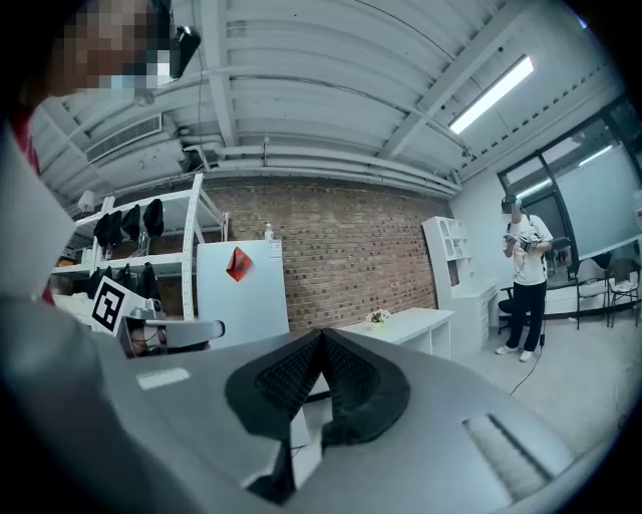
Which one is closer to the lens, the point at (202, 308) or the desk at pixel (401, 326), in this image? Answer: When the point at (202, 308) and the desk at pixel (401, 326) are compared by distance to the camera, the closer is the point at (202, 308).
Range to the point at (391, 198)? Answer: The point at (391, 198) is at a depth of 2.05 m.
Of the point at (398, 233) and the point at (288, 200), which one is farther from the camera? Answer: Out of the point at (288, 200) and the point at (398, 233), the one further from the camera is the point at (398, 233).
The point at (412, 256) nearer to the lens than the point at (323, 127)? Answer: No.
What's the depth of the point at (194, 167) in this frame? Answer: The distance from the camera to the point at (194, 167) is 1.36 m.
